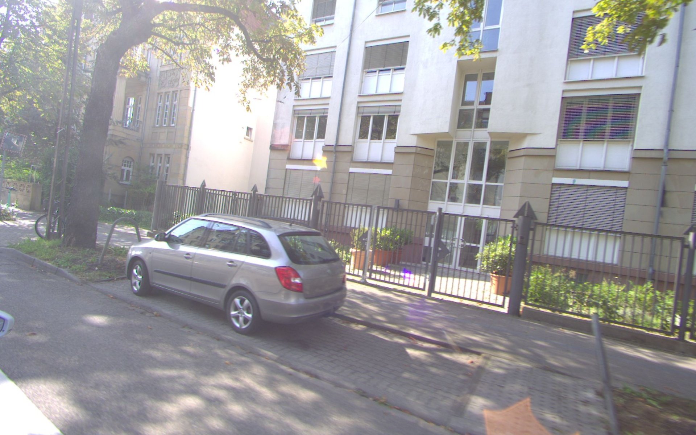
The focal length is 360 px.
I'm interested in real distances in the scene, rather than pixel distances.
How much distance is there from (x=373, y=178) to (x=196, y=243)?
11.4 m

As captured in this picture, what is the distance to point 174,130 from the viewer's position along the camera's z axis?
22.9 m

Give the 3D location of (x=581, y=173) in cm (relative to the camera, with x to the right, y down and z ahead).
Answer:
(787, -177, 1212)

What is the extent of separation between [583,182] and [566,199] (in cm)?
72

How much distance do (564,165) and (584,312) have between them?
6.91 m

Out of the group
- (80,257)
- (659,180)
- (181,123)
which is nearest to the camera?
(80,257)

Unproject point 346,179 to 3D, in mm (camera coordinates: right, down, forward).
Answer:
(-142, -2134, 16566)

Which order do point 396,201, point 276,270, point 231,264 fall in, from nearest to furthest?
point 276,270 < point 231,264 < point 396,201

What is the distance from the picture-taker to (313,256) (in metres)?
4.89

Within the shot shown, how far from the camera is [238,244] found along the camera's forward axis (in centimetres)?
501

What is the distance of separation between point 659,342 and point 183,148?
938 inches

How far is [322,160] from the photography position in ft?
56.6

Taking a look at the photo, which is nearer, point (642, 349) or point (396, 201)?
point (642, 349)

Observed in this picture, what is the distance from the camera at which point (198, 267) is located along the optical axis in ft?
17.1

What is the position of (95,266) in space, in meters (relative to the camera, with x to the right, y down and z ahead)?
(-5.11, 0.77, 7.18)

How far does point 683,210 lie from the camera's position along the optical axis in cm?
1082

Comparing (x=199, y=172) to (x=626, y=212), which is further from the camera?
(x=199, y=172)

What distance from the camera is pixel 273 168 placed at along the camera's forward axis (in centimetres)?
1871

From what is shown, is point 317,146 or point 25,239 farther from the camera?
point 317,146

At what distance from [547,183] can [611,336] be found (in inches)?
281

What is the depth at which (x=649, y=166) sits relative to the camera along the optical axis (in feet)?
36.9

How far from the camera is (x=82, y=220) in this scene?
8.37 m

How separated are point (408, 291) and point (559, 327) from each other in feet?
10.7
